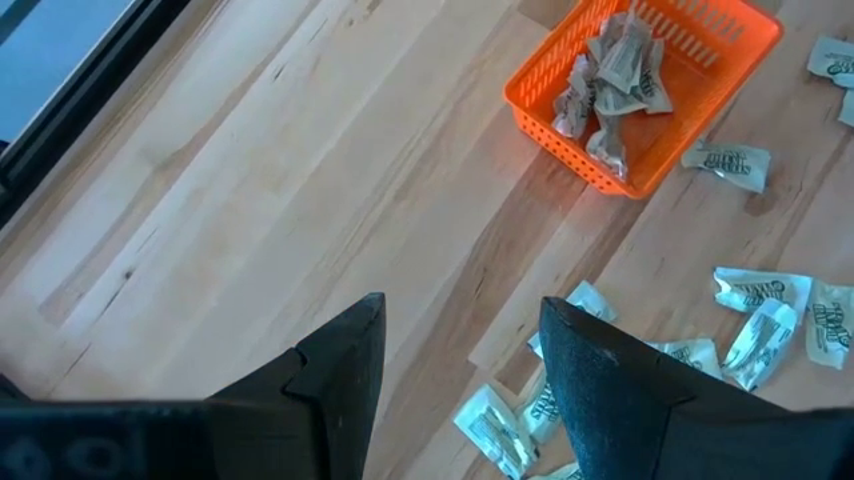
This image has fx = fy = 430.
measured fingertip distance to the orange bin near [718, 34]: 12.6 inches
